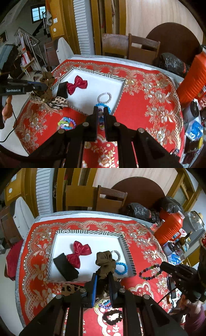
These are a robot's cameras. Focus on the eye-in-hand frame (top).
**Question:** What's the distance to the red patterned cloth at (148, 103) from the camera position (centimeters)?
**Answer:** 30.5 cm.

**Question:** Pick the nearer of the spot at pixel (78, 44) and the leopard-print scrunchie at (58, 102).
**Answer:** The leopard-print scrunchie at (58, 102).

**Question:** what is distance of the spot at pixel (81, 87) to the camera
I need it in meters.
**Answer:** 0.381 m.

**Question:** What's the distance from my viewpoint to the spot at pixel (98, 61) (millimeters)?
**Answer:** 566 mm.

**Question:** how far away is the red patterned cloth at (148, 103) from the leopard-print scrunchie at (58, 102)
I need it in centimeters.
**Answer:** 35.7 cm.

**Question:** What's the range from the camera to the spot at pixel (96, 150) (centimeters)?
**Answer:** 20.1 cm.

